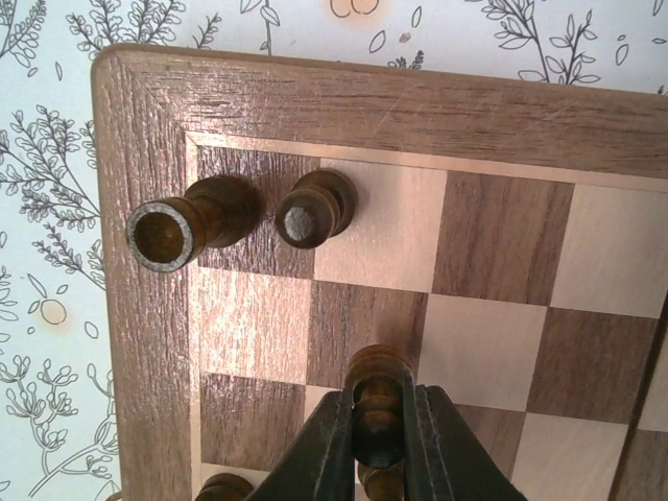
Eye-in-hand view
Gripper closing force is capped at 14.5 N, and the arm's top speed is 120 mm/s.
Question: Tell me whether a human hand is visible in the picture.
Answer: No, there is no human hand visible.

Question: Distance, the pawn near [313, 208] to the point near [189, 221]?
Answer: 2.3 cm

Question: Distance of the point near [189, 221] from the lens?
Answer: 8.4 cm

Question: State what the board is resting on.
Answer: It is resting on a pale surface printed with line-drawn plants and a few orange fruit-like shapes.

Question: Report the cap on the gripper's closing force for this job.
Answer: 14.5 N

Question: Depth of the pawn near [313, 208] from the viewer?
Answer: 8.4 cm

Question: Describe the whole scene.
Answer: A dark gripper reaches in from the bottom over a wooden chessboard, with a dark brown piece at its fingertips. Two more brown wooden pieces stand near the board's upper-left corner, and another is partly visible at the bottom edge. The board rests on a pale surface printed with leafy plants.

